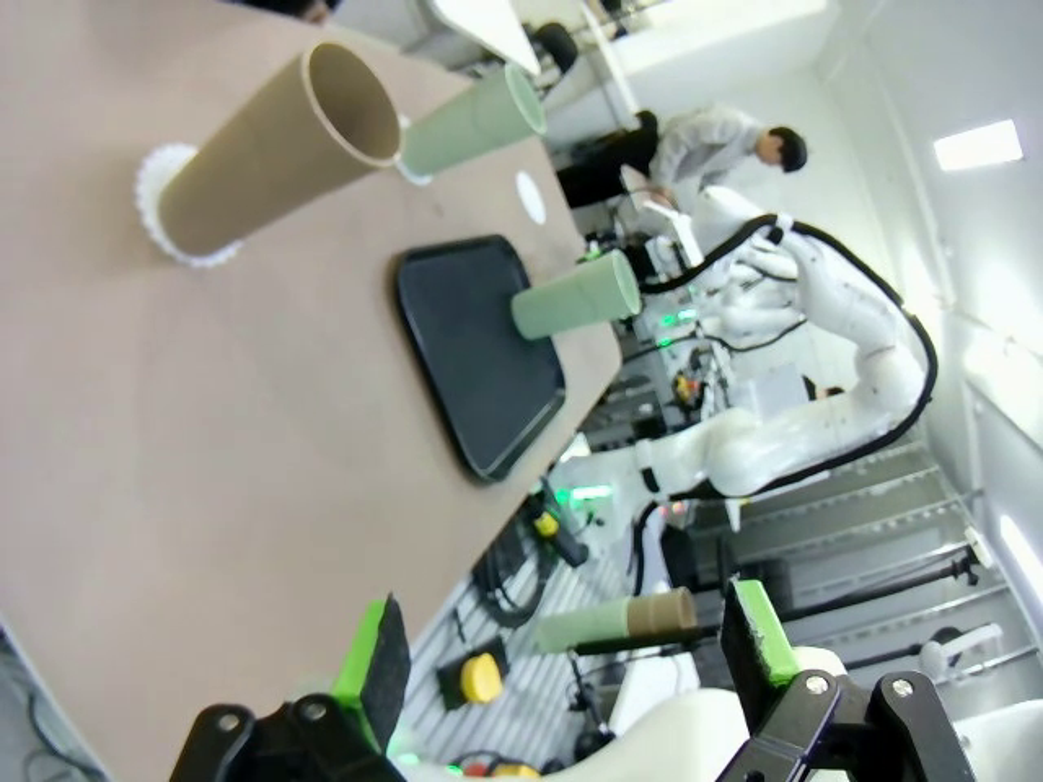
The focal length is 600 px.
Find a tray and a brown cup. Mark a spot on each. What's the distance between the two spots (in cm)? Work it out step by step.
Tray: pixel (476, 352), depth ≈ 68.8 cm
Brown cup: pixel (279, 155), depth ≈ 28.5 cm
Gap across the image ≈ 11.0 cm
Depth gap = 68.8 − 28.5 = 40.3 cm
Straight-line distance = √(gap across the image² + depth gap²) = √(11.0² + 40.3²) = 41.8 cm
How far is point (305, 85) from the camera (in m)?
0.261
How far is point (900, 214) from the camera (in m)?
3.724
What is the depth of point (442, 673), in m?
0.695
